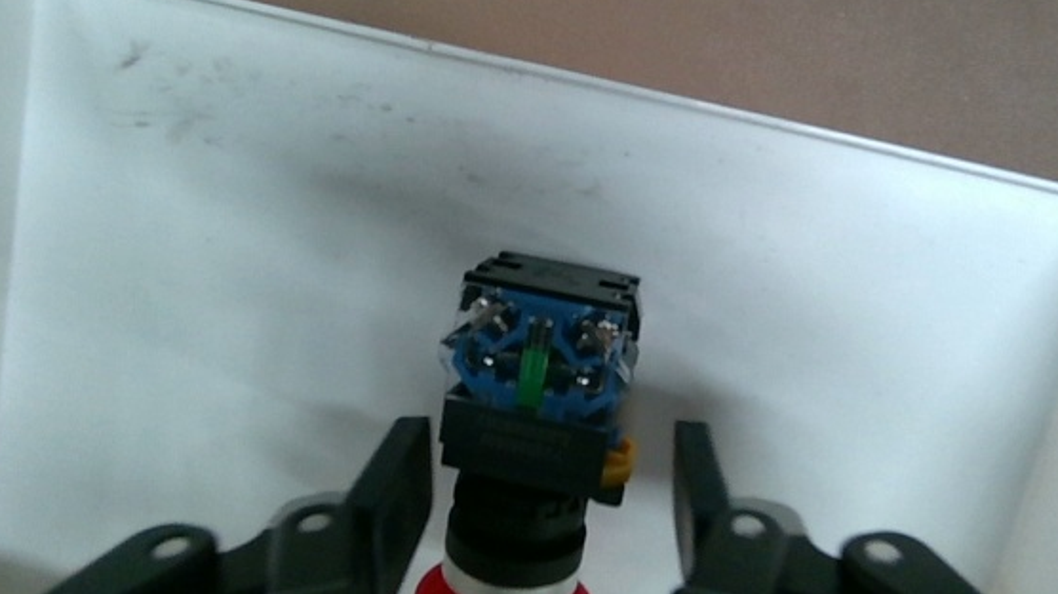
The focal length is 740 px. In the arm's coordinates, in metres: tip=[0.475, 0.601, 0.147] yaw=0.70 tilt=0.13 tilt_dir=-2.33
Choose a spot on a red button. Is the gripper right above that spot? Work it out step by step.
Red button: at (533, 444)
Where the gripper would land: (555, 457)
Error right in the image ≈ 0.000 m
Error up in the image ≈ 0.016 m
Image right, in the arm's axes = (cos(yaw), sin(yaw)) = (cos(0.70), sin(0.70)) = (0.765, 0.644)
Image up, in the arm's axes = (-sin(yaw), cos(yaw)) = (-0.644, 0.765)
Move = error right × image right + error up × image up = 0.000 × (0.765, 0.644) + 0.016 × (-0.644, 0.765) = (-0.010, 0.012) m
New position = tip + move = (0.475, 0.601) + (-0.010, 0.012) = (0.465, 0.613) m
Length of the move = √((-0.010)² + 0.012²) = 0.016 m
Lined up (within 0.02 m)? 0.016 < 0.02, so yes
